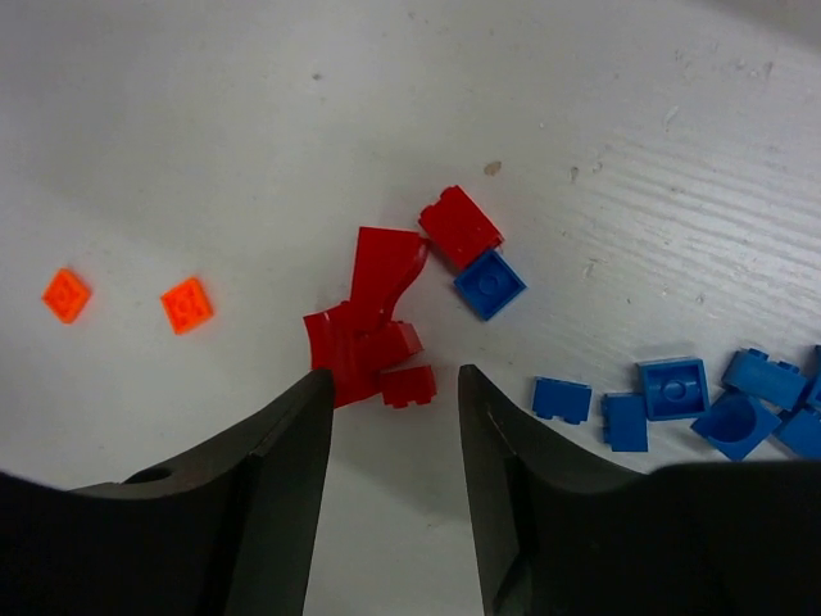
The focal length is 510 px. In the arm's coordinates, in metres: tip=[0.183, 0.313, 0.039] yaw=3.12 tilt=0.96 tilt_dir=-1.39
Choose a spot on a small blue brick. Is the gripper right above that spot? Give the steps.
Small blue brick: at (489, 285)
Going straight down, the gripper lands at: (406, 374)
Offset right in the image ≈ 0.026 m
Offset up in the image ≈ 0.027 m
Image right, in the arm's axes = (cos(yaw), sin(yaw)) = (cos(3.12), sin(3.12)) = (-1.000, 0.022)
Image up, in the arm's axes = (-sin(yaw), cos(yaw)) = (-0.022, -1.000)
Move = offset right × image right + offset up × image up = 0.026 × (-1.000, 0.022) + 0.027 × (-0.022, -1.000) = (-0.027, -0.026) m
New position = tip + move = (0.183, 0.313) + (-0.027, -0.026) = (0.156, 0.287) m
Distance to move = √((-0.027)² + (-0.026)²) = 0.037 m
Lined up (within 0.02 m)? 0.037 ≥ 0.02, so no
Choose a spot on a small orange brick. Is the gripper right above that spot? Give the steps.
Small orange brick: at (186, 304)
Going straight down, the gripper lands at: (406, 374)
Offset right in the image ≈ -0.085 m
Offset up in the image ≈ 0.024 m
Image right, in the arm's axes = (cos(yaw), sin(yaw)) = (cos(3.12), sin(3.12)) = (-1.000, 0.022)
Image up, in the arm's axes = (-sin(yaw), cos(yaw)) = (-0.022, -1.000)
Move = offset right × image right + offset up × image up = -0.085 × (-1.000, 0.022) + 0.024 × (-0.022, -1.000) = (0.084, -0.026) m
New position = tip + move = (0.183, 0.313) + (0.084, -0.026) = (0.267, 0.287) m
Distance to move = √(0.084² + (-0.026)²) = 0.088 m
Lined up (within 0.02 m)? 0.088 ≥ 0.02, so no
